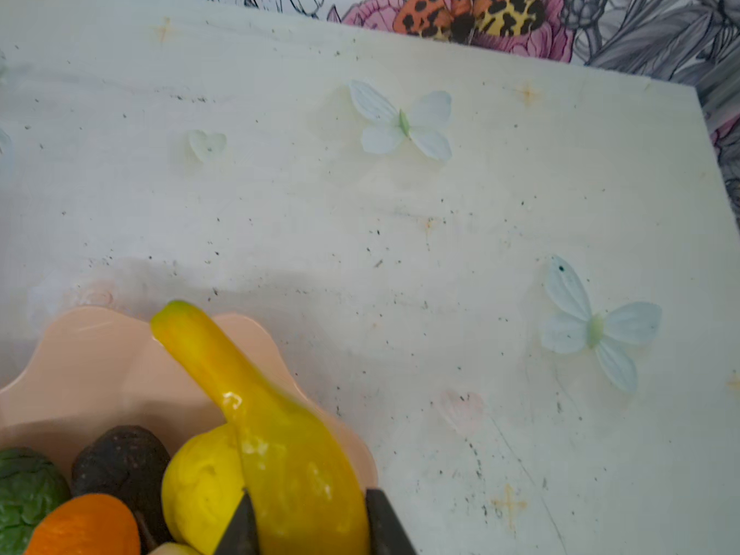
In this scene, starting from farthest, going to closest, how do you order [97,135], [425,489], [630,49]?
[630,49], [97,135], [425,489]

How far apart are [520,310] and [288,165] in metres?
0.232

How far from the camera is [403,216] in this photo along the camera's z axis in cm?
33.6

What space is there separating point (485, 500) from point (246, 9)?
1.562 feet

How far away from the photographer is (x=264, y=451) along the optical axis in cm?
8.2

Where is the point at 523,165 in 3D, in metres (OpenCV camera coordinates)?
(0.144, -0.099, 0.390)

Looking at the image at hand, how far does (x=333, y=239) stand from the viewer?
31.2 centimetres

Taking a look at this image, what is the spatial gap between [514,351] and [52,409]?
326 mm

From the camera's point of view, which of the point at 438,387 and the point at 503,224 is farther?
the point at 503,224

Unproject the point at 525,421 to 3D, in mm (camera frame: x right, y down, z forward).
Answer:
(115, 103, 295)

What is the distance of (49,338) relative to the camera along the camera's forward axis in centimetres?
17.7

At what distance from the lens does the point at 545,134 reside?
0.412 metres

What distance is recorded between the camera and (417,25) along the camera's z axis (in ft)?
1.424

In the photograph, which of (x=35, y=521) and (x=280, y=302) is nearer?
(x=35, y=521)

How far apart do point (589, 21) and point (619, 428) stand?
384mm

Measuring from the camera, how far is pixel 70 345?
7.20 inches

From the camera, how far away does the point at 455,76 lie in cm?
41.5

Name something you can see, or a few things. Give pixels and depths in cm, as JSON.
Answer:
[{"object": "yellow banana", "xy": [253, 408], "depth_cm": 8.6}, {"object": "peach bowl", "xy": [71, 340], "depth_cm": 18.3}]
